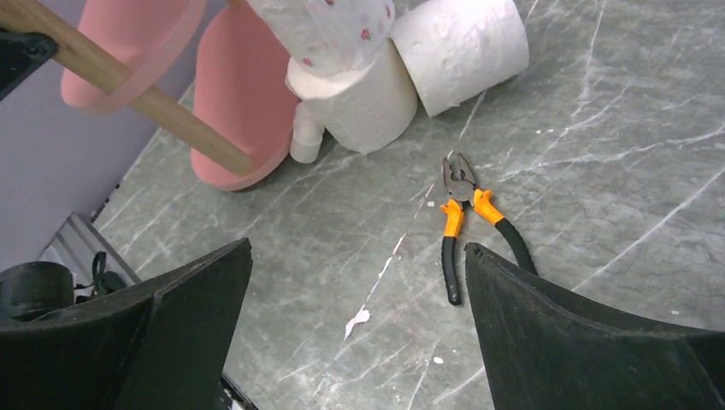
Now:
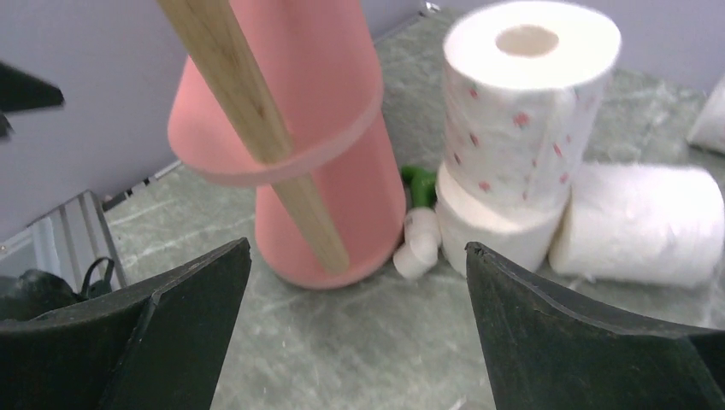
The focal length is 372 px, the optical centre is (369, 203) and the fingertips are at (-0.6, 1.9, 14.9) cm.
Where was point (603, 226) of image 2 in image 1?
[430, 55]
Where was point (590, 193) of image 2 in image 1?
[407, 35]
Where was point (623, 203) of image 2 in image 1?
[434, 27]
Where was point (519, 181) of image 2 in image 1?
[323, 47]
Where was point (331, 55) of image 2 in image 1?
out of view
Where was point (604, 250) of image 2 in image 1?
[443, 74]
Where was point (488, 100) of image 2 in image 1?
out of view
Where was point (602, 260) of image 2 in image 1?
[447, 83]
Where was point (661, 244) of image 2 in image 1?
[478, 43]
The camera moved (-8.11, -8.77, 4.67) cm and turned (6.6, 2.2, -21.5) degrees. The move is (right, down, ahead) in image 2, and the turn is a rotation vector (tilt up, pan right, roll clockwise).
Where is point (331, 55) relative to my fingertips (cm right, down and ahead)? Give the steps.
Same point in image 1: out of view, so can't triangulate
Estimated depth ≈ 25.4 cm
Right of the camera = (x - centre x) * depth / focal length = (331 - 369) * 25.4 / 372 = -2.6 cm
Down from the camera = (y - centre y) * depth / focal length = (55 - 203) * 25.4 / 372 = -10.1 cm
From the fingertips = (right, down, depth) - fingertips = (-2.6, -10.1, 25.4) - (-0.6, 1.9, 14.9) = (-2.0, -12.0, 10.5) cm
Between the fingers? no
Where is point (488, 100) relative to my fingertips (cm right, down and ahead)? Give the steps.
Same point in image 1: out of view, so can't triangulate
Estimated depth ≈ 23.3 cm
Right of the camera = (x - centre x) * depth / focal length = (488 - 369) * 23.3 / 372 = 7.5 cm
Down from the camera = (y - centre y) * depth / focal length = (100 - 203) * 23.3 / 372 = -6.5 cm
From the fingertips = (right, down, depth) - fingertips = (7.5, -6.5, 23.3) - (-0.6, 1.9, 14.9) = (8.1, -8.4, 8.4) cm
Between the fingers? no
